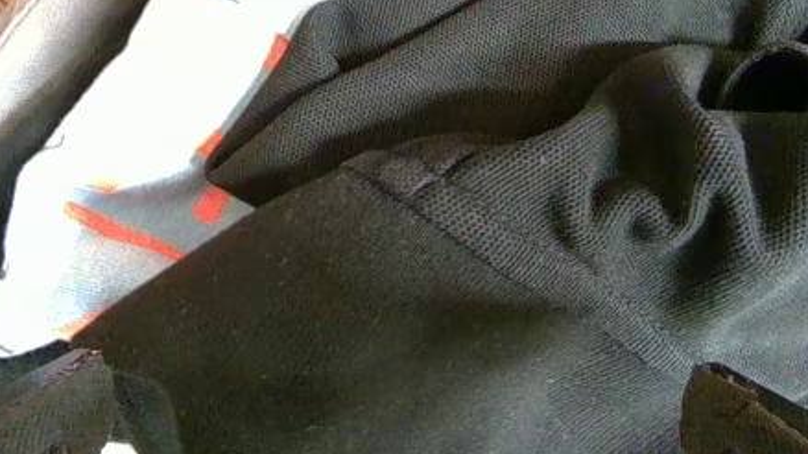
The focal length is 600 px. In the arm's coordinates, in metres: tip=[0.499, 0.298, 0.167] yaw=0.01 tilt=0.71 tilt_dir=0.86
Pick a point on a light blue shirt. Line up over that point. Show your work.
Light blue shirt: at (124, 154)
Where the gripper would land: (354, 362)
Error right in the image ≈ -0.037 m
Error up in the image ≈ 0.039 m
Image right, in the arm's axes = (cos(yaw), sin(yaw)) = (cos(0.01), sin(0.01)) = (1.000, 0.010)
Image up, in the arm's axes = (-sin(yaw), cos(yaw)) = (-0.010, 1.000)
Move = error right · image right + error up · image up = -0.037 · (1.000, 0.010) + 0.039 · (-0.010, 1.000) = (-0.037, 0.039) m
Target = tip + move = (0.499, 0.298) + (-0.037, 0.039) = (0.462, 0.337) m
Distance to move = √((-0.037)² + 0.039²) = 0.054 m
Lined up to begin with (within 0.02 m)? 0.054 ≥ 0.02, so no
